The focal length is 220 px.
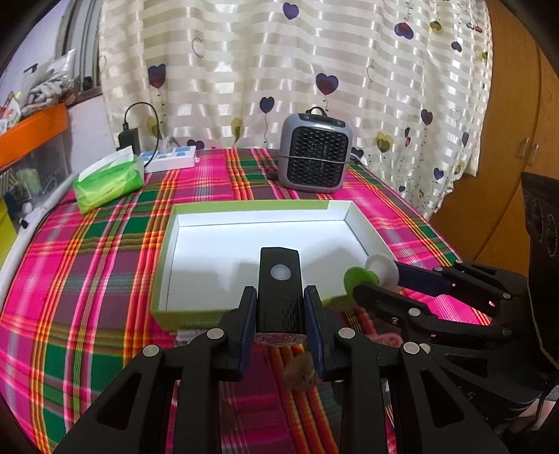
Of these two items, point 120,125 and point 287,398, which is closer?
point 287,398

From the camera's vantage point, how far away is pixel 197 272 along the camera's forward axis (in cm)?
20.8

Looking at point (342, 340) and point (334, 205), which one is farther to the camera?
point (334, 205)

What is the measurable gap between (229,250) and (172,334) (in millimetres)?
113

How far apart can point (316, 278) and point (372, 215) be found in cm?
18.3

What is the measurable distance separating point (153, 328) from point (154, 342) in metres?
0.014

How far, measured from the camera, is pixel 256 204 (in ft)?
0.859

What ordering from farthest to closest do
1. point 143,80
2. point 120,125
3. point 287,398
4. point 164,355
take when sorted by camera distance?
point 120,125
point 143,80
point 287,398
point 164,355

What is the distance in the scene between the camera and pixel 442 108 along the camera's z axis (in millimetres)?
508

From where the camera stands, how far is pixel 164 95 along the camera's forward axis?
0.369 metres

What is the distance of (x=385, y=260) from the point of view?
0.483ft

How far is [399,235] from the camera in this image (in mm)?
308

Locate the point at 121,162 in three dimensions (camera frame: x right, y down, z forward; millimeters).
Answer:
(-279, -132, 286)

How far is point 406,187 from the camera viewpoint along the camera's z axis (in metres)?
0.823

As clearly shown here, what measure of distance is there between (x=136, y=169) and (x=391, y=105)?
70.8 cm

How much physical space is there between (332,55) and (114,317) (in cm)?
66.7

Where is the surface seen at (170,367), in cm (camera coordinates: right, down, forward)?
(-4.0, 4.8, 6.0)

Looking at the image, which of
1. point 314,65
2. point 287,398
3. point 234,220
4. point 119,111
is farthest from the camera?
point 314,65

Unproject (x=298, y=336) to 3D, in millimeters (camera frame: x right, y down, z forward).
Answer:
(11, 55, 109)

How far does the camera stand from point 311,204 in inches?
10.97

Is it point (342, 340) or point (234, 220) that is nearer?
point (342, 340)

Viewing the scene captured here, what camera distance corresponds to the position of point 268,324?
0.106 m

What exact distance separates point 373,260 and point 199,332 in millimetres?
148
